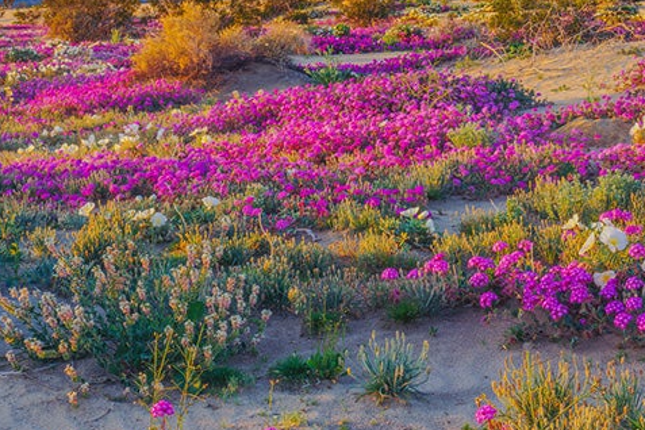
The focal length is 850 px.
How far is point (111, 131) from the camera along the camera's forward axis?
1470 centimetres

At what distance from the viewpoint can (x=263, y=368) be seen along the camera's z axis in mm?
5308

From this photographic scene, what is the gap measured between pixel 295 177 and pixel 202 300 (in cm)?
421

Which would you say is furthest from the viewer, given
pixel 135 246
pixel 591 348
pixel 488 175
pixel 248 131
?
pixel 248 131

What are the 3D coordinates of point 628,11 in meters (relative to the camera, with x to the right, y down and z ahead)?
(11.00, -7.34, 29.29)

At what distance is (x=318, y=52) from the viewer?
25028 mm

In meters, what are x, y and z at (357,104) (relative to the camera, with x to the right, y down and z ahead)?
(0.59, -1.84, 14.23)

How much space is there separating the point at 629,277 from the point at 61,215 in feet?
18.1

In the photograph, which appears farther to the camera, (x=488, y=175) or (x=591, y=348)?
(x=488, y=175)

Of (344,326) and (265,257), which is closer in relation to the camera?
(344,326)

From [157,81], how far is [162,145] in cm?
702

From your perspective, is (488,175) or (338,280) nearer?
(338,280)

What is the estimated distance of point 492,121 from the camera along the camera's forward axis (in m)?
12.8

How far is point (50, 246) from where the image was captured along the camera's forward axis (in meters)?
6.86

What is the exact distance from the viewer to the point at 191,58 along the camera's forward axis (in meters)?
19.1

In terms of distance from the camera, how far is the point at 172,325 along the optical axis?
5.36 m

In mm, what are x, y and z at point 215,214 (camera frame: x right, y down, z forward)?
(-978, -20, 8279)

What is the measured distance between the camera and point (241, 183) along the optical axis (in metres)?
9.60

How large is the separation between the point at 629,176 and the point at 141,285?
5.24 m

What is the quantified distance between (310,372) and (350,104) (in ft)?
31.4

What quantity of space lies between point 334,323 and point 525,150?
512 cm

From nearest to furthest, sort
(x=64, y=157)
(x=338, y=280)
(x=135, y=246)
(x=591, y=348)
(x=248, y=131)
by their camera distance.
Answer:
(x=591, y=348), (x=338, y=280), (x=135, y=246), (x=64, y=157), (x=248, y=131)

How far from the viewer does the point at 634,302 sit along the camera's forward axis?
5098 millimetres
